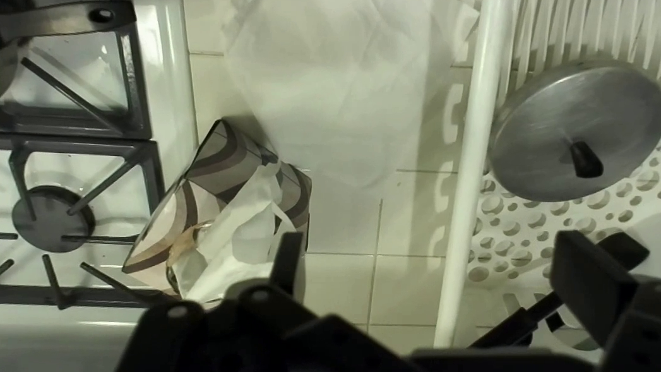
What is the distance between the camera and the surface at (51, 31)? (in cm) Round it. Write numbers in words.

thirty-six centimetres

Between the metal lid seen at (575, 131) and the surface at (409, 176), which is nearer the lens?

the metal lid seen at (575, 131)

What is the distance between the camera and the surface at (651, 134)? (in cm) Round it. Write numbers in words.

forty centimetres

Which is the more distant of the surface at (70, 254) and the surface at (632, 43)?

the surface at (70, 254)

Judge whether the white dish rack seen at (471, 182) lies more than 15 centimetres away from the camera.

yes

camera to the surface at (552, 227) distance pls
(in cm) Round it. Write numbers in words.

fifty-two centimetres

Distance of the surface at (653, 150) from the lens? (in cm) Round it. Write numbers in words.

forty-six centimetres

distance from the metal lid seen at (575, 131) to the white dish rack seen at (471, 182)? (in cm) Round it. Write numbers in words.

twelve centimetres

